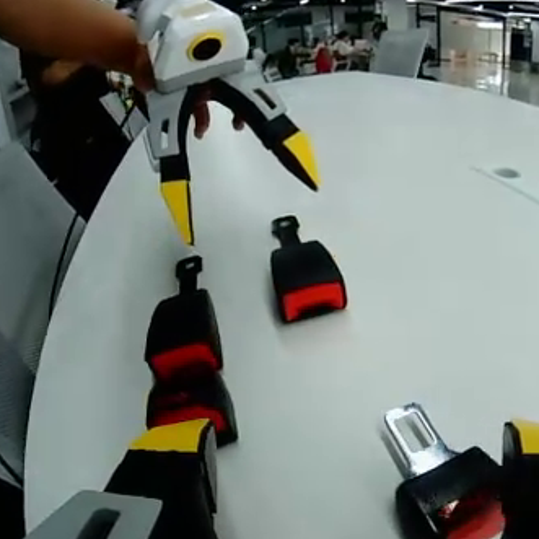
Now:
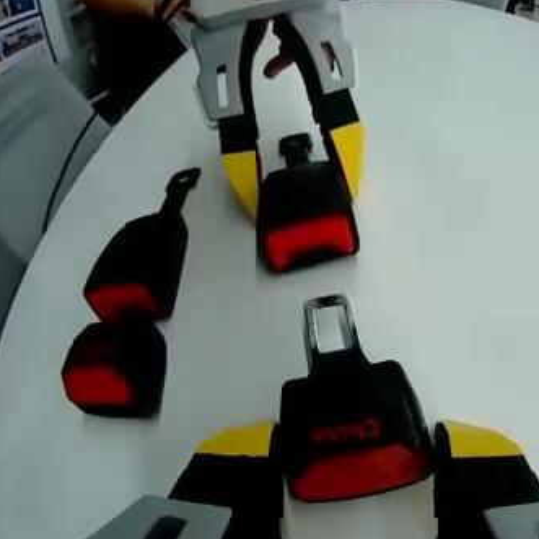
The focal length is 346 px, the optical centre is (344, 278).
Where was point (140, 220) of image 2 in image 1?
[169, 300]
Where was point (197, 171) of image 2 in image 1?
[199, 258]
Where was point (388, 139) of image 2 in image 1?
[346, 218]
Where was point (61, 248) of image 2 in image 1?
[74, 330]
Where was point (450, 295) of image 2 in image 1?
[422, 320]
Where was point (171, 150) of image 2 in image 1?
[159, 240]
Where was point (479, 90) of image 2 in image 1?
[407, 164]
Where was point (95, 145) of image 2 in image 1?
[72, 236]
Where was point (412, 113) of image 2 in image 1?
[359, 193]
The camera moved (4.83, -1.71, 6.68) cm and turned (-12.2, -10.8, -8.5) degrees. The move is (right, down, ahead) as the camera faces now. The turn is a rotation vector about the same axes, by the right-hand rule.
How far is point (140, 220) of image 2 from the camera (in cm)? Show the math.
Match in image 1: (169, 300)
Lens distortion: too large to triangulate
Estimated depth ≈ 19.0 cm
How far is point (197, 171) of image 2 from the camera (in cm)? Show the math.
Match in image 1: (199, 258)
Lens distortion: too large to triangulate
Estimated depth ≈ 26.4 cm
